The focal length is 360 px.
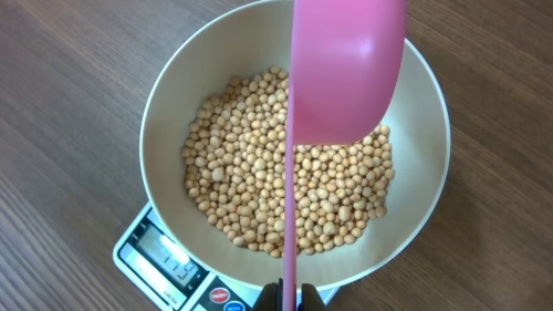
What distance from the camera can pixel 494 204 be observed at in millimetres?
266

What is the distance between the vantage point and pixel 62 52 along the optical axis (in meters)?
0.356

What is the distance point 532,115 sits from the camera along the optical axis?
28.1cm

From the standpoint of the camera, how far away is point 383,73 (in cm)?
11.0

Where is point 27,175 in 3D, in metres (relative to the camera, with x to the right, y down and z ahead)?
(-0.221, 0.018, 0.323)

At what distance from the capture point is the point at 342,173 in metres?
0.234

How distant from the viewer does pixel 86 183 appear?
31.4 cm

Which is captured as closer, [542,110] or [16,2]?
[542,110]

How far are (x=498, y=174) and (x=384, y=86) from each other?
0.214 meters

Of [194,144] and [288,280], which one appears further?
[194,144]

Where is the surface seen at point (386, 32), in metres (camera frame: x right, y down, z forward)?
(0.032, -0.036, 0.105)

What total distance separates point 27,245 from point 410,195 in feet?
1.016

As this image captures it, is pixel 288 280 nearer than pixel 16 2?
Yes

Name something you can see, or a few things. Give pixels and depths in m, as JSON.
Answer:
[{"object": "scoop", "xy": [350, 61], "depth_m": 0.108}]

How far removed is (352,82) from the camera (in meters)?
0.111

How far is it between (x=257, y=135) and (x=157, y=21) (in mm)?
187

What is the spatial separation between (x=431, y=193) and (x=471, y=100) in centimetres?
15.3

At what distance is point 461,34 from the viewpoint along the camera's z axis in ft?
1.010
